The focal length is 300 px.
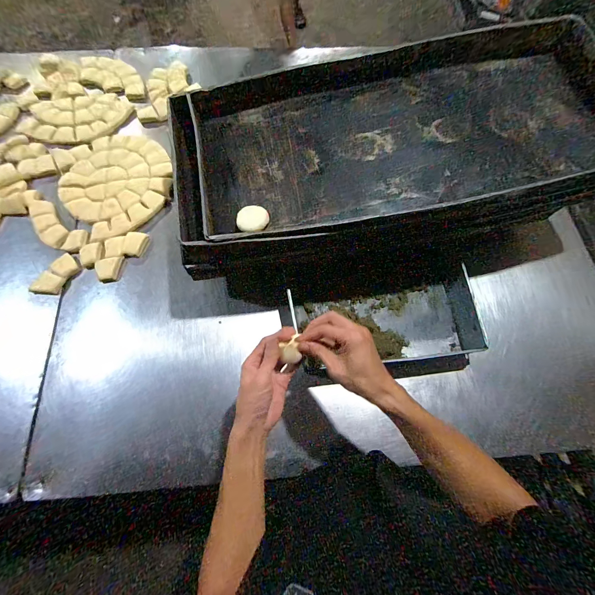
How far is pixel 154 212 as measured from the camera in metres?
0.707

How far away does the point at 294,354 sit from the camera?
0.421 m

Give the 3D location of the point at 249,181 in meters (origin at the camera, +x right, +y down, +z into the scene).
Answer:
(-0.093, -0.224, 0.585)

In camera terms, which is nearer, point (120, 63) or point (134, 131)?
point (134, 131)

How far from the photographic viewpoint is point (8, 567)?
44.2cm

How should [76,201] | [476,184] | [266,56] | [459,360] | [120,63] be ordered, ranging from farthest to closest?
[266,56]
[120,63]
[76,201]
[459,360]
[476,184]

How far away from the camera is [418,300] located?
2.189 feet

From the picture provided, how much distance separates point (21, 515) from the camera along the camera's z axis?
51.6 cm

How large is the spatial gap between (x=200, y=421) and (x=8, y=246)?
0.586 meters

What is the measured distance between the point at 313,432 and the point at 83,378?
0.461m

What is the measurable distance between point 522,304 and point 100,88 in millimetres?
1228

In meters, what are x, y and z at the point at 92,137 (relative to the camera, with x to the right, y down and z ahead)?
(-0.531, -0.415, 0.783)

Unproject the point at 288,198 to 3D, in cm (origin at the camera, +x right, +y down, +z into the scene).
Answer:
(-1.8, -18.7, 57.1)

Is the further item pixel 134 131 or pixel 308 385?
pixel 134 131

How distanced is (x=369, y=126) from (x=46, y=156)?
0.779 metres

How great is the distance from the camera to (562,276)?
2.240 ft

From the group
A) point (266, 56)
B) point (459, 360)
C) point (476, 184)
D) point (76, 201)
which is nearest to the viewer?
point (476, 184)

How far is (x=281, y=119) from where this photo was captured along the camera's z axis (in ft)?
2.055

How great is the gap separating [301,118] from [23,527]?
2.890 ft

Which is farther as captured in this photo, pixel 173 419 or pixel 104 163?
pixel 104 163

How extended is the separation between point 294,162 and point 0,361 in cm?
70.5

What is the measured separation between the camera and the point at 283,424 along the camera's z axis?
557mm

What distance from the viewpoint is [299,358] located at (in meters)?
0.423
